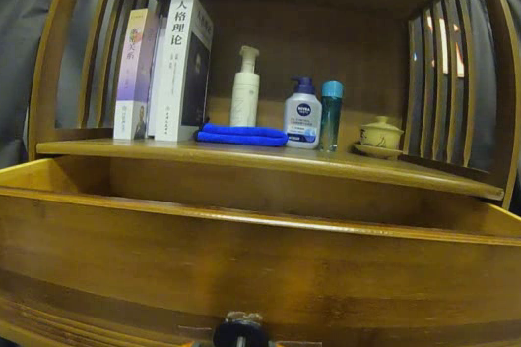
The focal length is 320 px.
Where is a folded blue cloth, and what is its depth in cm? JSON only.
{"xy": [241, 136], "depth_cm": 46.4}
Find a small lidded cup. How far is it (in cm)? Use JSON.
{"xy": [380, 137], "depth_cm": 50.2}
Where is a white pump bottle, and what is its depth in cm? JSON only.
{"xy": [245, 87], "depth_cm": 49.8}
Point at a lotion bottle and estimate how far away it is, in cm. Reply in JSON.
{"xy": [302, 114], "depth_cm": 49.4}
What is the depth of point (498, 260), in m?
0.131
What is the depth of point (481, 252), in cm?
13.0
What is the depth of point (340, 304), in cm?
14.1
